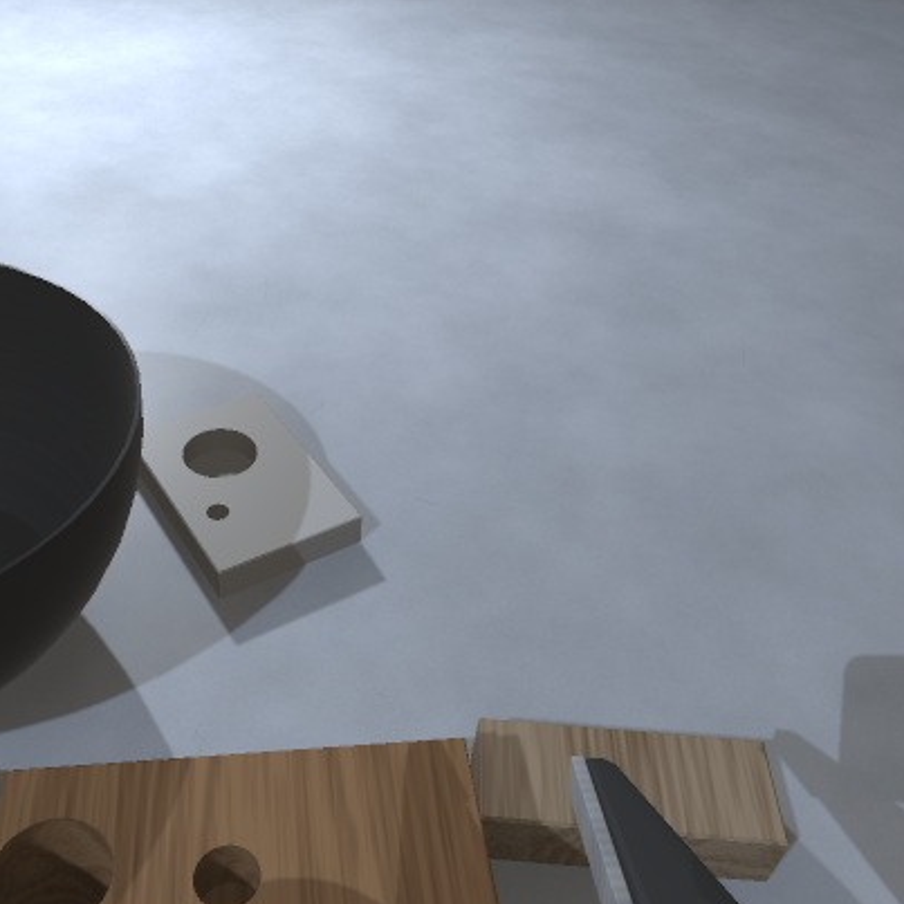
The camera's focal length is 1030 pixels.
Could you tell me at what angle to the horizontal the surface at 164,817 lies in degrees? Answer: 0 degrees
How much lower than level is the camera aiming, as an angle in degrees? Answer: 41 degrees
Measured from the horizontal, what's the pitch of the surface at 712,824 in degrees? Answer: 2 degrees
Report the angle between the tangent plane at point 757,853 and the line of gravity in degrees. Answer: 1 degree
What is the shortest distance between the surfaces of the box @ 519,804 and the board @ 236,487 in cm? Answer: 8 centimeters
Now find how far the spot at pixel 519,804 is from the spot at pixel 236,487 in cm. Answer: 14 centimeters
